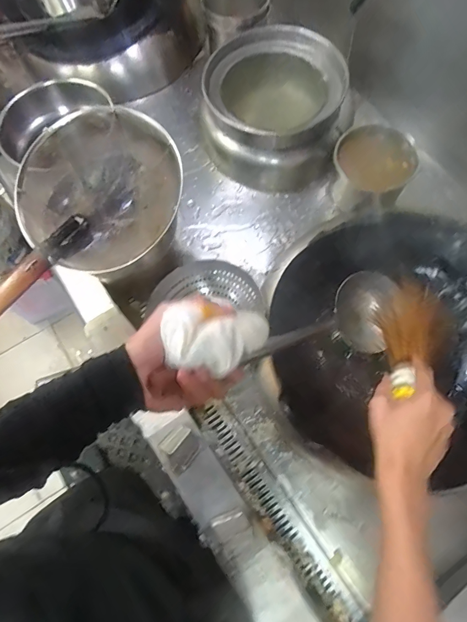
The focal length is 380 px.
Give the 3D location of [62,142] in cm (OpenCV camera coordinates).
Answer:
(-30.6, -30.3, 68.7)

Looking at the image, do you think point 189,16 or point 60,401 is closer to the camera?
point 60,401

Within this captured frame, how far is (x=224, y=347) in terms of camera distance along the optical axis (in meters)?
0.36

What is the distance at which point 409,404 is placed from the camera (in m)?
0.45

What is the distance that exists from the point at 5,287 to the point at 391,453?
604 mm

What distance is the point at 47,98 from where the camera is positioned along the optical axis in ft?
2.60

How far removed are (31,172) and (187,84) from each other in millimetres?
584

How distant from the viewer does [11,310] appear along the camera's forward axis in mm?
1519

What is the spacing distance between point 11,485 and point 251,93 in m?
0.92

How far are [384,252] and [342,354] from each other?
202 millimetres

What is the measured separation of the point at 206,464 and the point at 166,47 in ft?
3.45

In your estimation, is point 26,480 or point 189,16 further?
point 189,16

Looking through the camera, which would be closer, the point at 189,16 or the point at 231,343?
the point at 231,343

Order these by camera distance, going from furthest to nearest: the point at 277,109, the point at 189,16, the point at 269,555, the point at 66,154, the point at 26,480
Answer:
1. the point at 189,16
2. the point at 277,109
3. the point at 66,154
4. the point at 269,555
5. the point at 26,480

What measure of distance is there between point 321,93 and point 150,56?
48.7cm

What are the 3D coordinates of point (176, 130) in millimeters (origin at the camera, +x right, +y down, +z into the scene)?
(-158, -499, 1060)

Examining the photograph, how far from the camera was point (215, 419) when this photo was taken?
761 mm

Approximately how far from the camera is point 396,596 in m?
0.35

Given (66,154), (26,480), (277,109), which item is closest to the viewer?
(26,480)

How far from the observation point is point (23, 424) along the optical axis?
0.35 metres

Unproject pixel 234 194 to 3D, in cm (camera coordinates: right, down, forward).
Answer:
(0.2, -28.7, 94.0)

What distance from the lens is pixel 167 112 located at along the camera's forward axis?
1.06m

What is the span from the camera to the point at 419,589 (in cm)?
34.2
